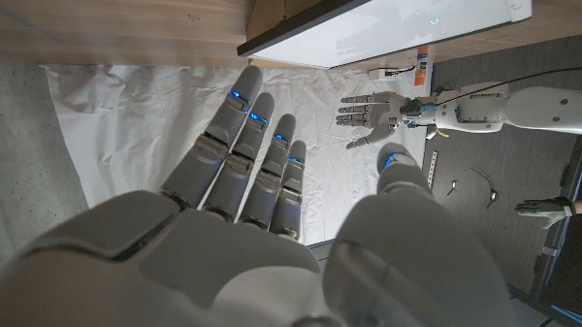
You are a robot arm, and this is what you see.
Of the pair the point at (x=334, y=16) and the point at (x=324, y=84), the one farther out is the point at (x=324, y=84).
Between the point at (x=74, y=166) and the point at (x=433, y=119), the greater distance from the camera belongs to the point at (x=74, y=166).
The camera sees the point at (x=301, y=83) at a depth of 97.6 centimeters.
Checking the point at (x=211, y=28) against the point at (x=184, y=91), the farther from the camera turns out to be the point at (x=184, y=91).
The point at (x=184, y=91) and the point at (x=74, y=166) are 42.8 centimeters apart.
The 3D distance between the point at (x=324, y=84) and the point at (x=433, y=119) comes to 62.2 centimeters.
